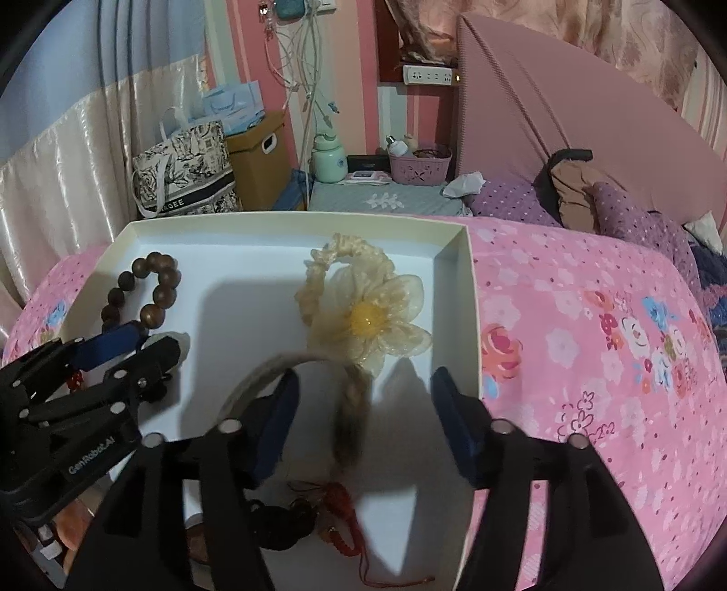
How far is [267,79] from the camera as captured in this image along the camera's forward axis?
2.123ft

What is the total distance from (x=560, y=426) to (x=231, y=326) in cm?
21.0

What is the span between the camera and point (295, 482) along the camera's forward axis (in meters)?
0.113

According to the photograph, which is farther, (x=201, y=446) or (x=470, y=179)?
(x=470, y=179)

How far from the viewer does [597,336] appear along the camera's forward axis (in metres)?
0.139

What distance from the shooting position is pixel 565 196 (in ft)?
2.000

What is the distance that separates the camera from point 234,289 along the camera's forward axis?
0.190 metres

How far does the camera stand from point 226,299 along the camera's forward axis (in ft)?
0.610

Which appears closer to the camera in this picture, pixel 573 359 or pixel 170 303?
pixel 573 359

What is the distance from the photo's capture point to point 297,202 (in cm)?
83.2

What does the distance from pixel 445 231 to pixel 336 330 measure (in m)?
0.096

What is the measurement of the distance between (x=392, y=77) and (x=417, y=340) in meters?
0.845

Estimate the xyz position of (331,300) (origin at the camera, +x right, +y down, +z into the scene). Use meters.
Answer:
(-0.018, 0.001, 0.156)

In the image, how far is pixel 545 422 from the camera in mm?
117

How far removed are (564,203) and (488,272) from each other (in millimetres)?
684

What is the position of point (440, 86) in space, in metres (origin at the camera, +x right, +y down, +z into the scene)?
(0.233, -0.647, 0.651)

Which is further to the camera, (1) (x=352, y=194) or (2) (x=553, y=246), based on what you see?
(1) (x=352, y=194)
